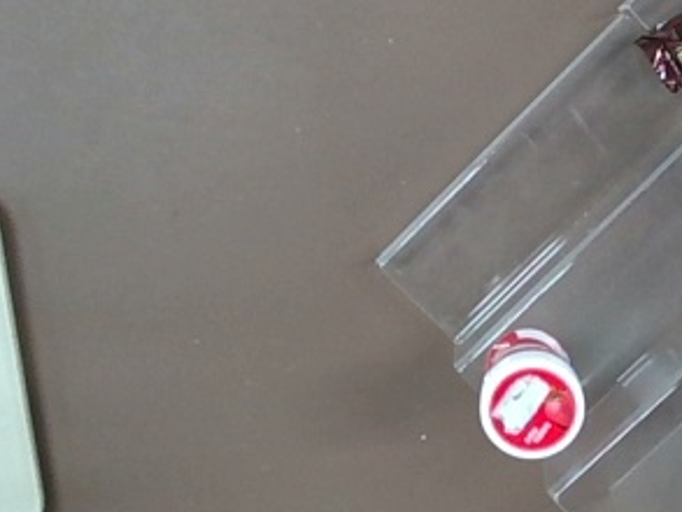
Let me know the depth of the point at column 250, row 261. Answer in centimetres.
Its depth is about 63.1 centimetres.
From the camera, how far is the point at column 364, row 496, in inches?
I'd estimate 25.0 inches.
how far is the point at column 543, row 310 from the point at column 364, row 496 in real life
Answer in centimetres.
Estimated: 17.9 centimetres.
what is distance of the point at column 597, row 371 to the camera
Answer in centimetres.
Its depth is about 59.0 centimetres.
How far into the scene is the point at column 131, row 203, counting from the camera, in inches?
Looks like 25.3 inches.
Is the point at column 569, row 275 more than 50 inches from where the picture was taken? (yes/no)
No.
